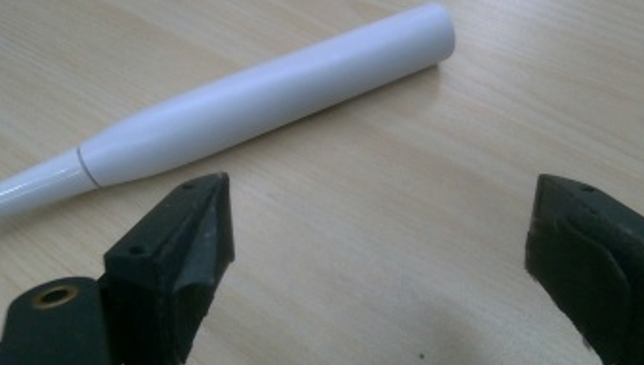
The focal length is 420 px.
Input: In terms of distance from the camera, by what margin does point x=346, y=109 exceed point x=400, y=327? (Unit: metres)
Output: 0.044 m
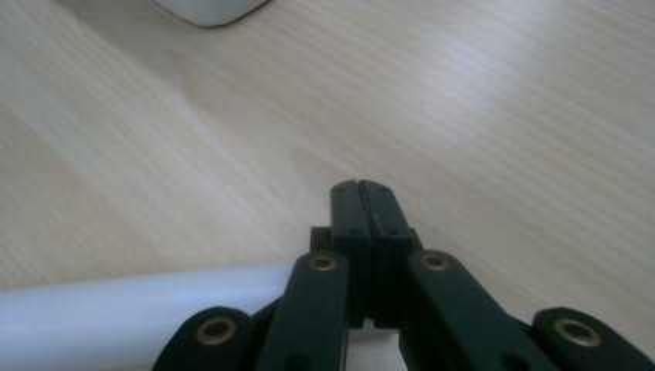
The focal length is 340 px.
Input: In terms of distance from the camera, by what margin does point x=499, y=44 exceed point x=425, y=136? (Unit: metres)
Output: 0.040 m
